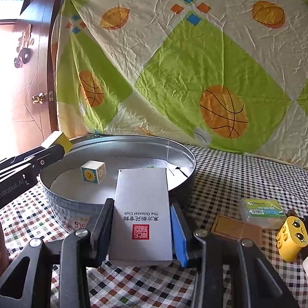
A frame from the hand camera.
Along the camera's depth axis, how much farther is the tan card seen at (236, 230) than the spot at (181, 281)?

44 mm

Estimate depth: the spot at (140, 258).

81 mm

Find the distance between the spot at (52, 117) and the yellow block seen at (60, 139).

705 mm

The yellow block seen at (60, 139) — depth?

166 mm

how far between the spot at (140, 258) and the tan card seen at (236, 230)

145 mm

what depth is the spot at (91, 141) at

353 mm

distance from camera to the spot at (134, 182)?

121 mm

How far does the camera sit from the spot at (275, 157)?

412 mm

